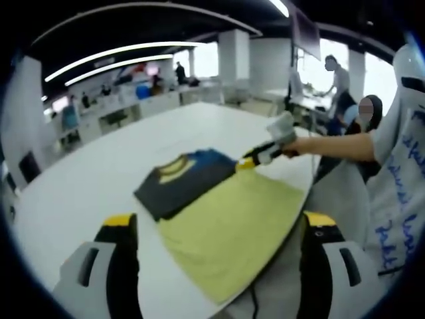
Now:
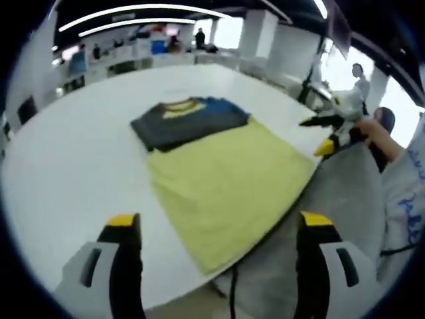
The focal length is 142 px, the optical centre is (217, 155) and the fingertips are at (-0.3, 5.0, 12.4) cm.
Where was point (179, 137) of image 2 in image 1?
[178, 202]
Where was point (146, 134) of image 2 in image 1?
[150, 204]
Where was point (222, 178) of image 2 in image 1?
[220, 232]
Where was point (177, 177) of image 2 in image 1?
[184, 240]
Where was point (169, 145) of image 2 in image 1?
[172, 212]
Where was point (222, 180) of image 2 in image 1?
[220, 234]
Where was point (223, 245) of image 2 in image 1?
[230, 282]
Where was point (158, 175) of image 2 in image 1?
[169, 241]
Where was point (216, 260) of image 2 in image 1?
[227, 293]
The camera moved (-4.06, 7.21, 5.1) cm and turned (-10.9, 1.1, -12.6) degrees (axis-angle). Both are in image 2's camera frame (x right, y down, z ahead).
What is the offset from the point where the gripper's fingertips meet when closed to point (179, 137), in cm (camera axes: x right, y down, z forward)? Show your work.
In image 1: (178, 202)
Lens distortion: too large to triangulate
Estimated depth ≈ 30.7 cm
Right of the camera ≈ -8.5 cm
Down from the camera ≈ -4.1 cm
Offset = (right, down, depth) - fingertips = (-8.5, -4.1, 30.7) - (-0.3, 5.0, 12.4) = (-8.2, -9.1, 18.3) cm
Between the fingers? no
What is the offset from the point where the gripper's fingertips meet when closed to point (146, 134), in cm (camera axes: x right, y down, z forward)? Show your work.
In image 1: (150, 204)
Lens distortion: too large to triangulate
Estimated depth ≈ 28.7 cm
Right of the camera ≈ -16.0 cm
Down from the camera ≈ -4.7 cm
Offset = (right, down, depth) - fingertips = (-16.0, -4.7, 28.7) - (-0.3, 5.0, 12.4) = (-15.7, -9.7, 16.3) cm
Between the fingers? no
